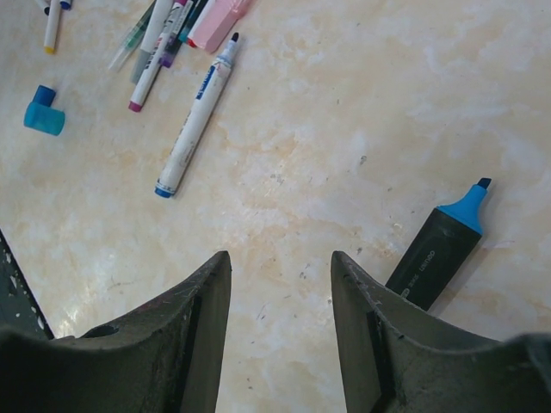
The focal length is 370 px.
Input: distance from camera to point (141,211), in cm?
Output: It's roughly 32.2 centimeters from the lens.
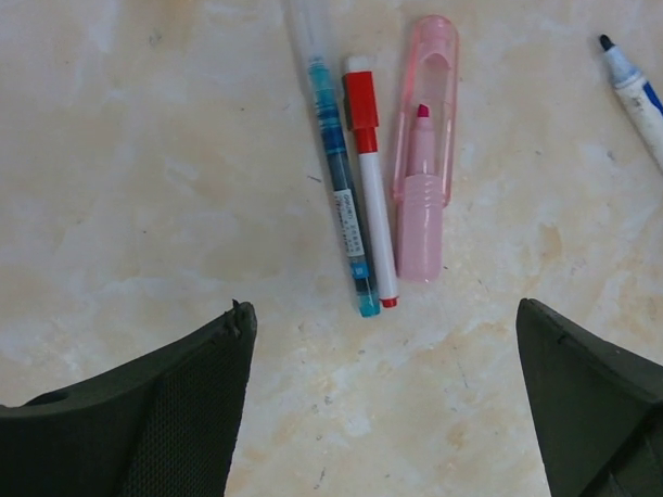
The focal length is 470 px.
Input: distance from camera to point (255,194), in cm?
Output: It's roughly 20.9 centimeters from the lens.
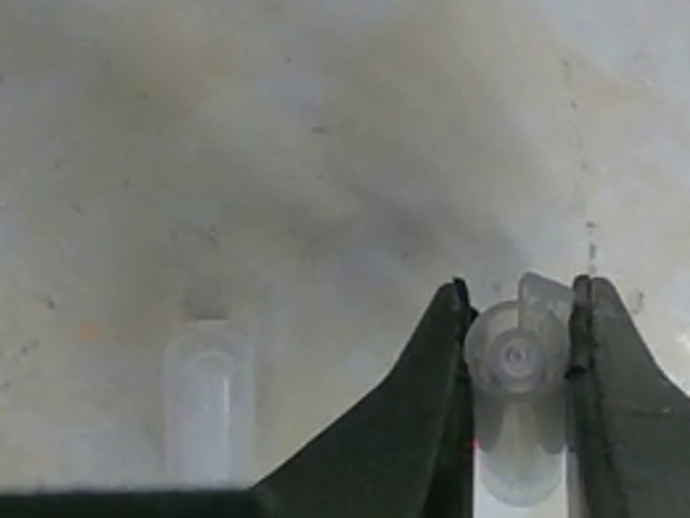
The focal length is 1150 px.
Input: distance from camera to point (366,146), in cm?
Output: It's roughly 15.2 centimeters from the lens.
